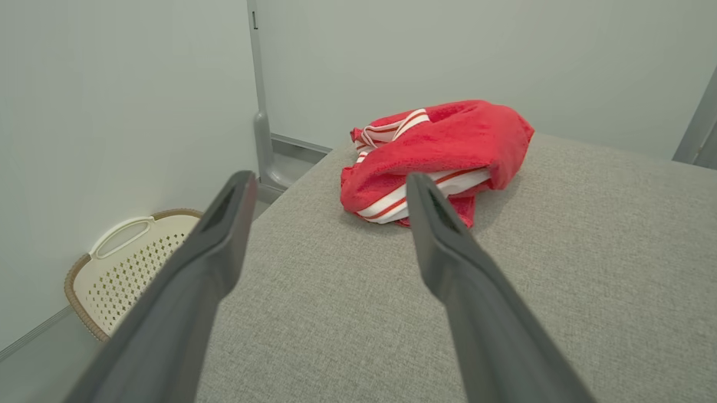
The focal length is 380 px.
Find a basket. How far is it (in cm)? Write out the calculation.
Pixel: (132, 263)
Opposite edges: (79, 317), (158, 213)
Apparent size = sqrt((158 - 79)^2 + (317 - 213)^2) = 131 px
Physical size: about 20.4 cm
Distance from the camera = focal length * physical size / apparent size = 380 * 20.4 / 131 = 59.2 cm
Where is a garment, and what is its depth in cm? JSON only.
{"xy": [435, 157], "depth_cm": 29.2}
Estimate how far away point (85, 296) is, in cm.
55.8
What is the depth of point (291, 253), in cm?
32.0
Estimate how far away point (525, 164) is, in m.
0.41
